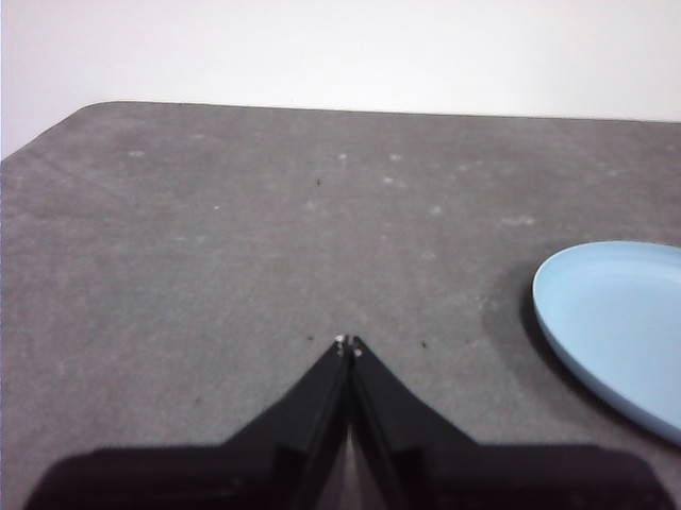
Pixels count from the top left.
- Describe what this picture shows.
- A dark gripper points out over a speckled grey-brown surface, with a pale blue plate partly in view on the right and a plain white background behind.
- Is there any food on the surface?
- No, none is visible.
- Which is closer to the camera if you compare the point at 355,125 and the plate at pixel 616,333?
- the plate at pixel 616,333
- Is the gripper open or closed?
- The gripper is closed, with its fingertips together.
